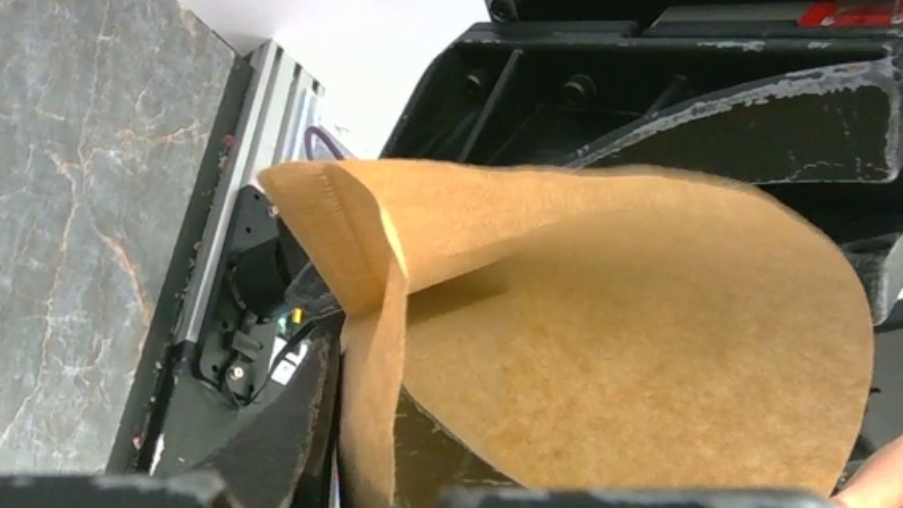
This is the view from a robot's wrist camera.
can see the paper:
yes
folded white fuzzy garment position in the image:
can't see any folded white fuzzy garment
